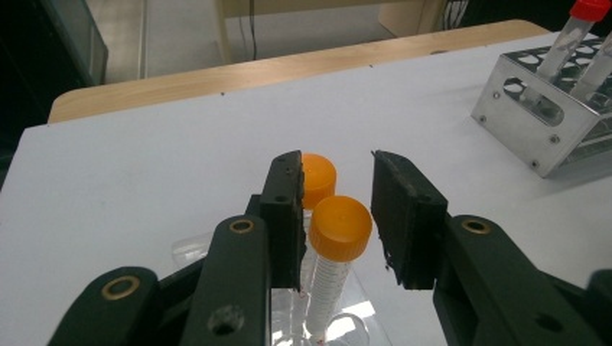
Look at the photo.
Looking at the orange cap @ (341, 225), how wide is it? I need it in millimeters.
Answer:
16 millimeters, roughly.
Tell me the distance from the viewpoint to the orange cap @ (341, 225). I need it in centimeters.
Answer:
9.0 centimeters from the camera.
